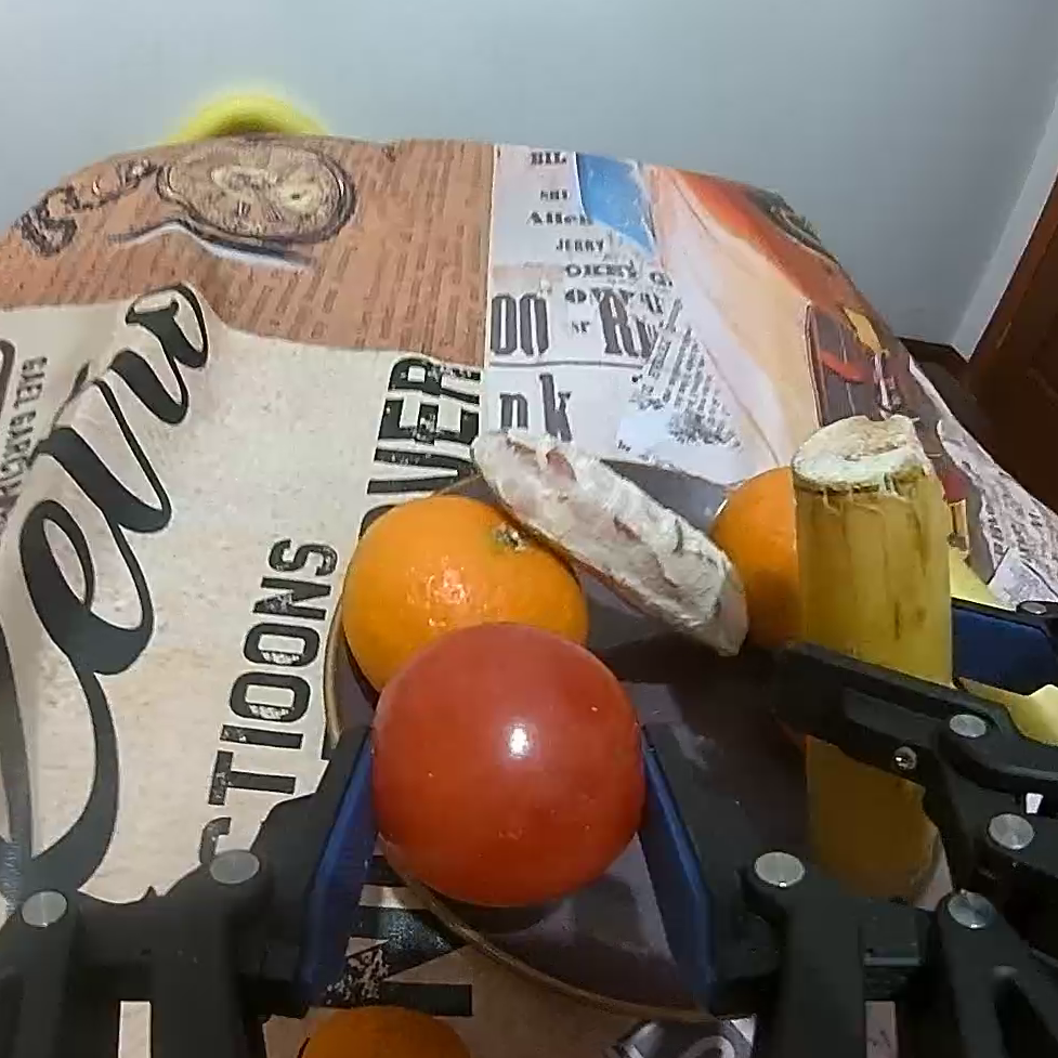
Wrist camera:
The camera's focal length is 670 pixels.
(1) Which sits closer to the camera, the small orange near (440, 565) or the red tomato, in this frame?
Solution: The red tomato
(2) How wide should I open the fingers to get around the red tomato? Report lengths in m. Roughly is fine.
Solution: Around 0.04 metres
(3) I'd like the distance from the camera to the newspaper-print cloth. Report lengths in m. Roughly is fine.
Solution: Around 0.19 metres
